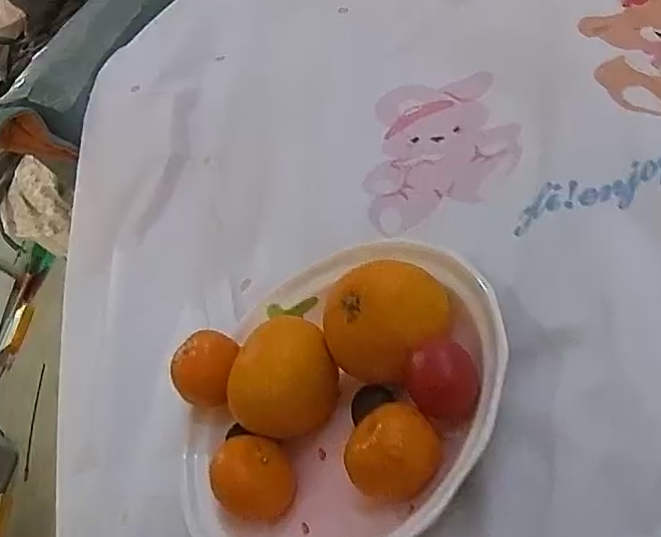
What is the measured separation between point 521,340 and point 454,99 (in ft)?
0.70

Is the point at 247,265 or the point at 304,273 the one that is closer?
the point at 304,273

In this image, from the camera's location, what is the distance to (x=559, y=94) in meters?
0.35

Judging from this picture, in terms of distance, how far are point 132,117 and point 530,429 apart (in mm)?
510

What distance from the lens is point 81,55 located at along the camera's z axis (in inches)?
25.27

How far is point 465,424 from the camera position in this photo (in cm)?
25.6

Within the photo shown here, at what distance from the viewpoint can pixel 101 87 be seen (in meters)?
0.63

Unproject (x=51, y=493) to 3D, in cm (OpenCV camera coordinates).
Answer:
(-78.7, 55.8, 149.5)

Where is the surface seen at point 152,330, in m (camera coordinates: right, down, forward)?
(-0.134, 0.042, 0.453)

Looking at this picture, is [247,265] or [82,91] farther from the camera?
[82,91]

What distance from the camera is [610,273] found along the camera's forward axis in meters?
0.26

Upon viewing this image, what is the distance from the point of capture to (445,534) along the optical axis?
23.7 centimetres

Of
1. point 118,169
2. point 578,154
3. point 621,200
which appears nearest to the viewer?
point 621,200

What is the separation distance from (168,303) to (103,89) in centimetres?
30.2

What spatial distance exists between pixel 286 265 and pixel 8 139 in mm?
386

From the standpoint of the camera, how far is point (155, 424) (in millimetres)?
390

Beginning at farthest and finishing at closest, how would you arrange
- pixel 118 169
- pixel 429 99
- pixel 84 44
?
pixel 84 44 > pixel 118 169 > pixel 429 99

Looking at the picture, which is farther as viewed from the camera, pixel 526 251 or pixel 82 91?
pixel 82 91

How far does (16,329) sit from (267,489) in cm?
242.7

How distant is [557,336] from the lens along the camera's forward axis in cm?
25.8

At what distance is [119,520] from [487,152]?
32.0cm

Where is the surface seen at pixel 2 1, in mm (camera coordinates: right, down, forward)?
(-577, -486, 893)

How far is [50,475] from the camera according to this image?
1547mm
